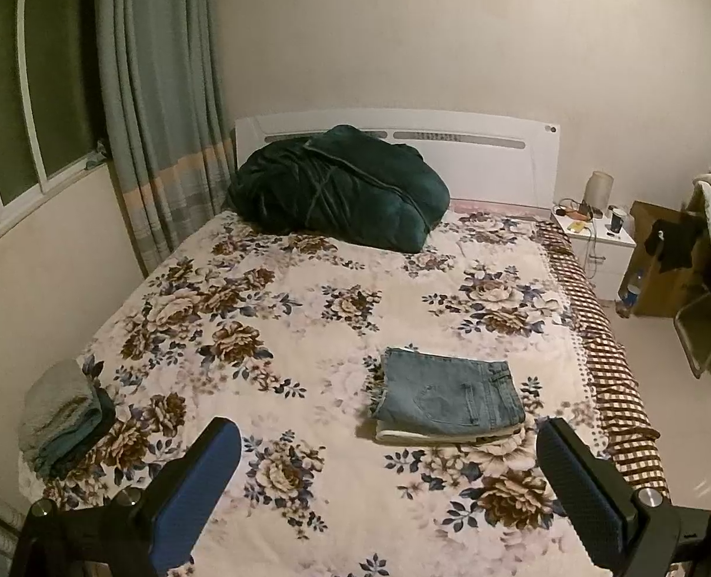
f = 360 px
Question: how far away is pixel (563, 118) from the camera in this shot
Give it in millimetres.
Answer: I'd estimate 1598 millimetres.

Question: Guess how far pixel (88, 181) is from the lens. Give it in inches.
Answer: I'd estimate 47.8 inches.

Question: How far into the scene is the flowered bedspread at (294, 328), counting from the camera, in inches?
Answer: 43.0 inches or so.

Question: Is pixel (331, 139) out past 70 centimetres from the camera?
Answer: Yep.

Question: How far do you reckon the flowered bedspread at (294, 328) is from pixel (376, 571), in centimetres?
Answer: Roughly 73.4 centimetres in a straight line.

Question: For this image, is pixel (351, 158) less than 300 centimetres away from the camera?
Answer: Yep.

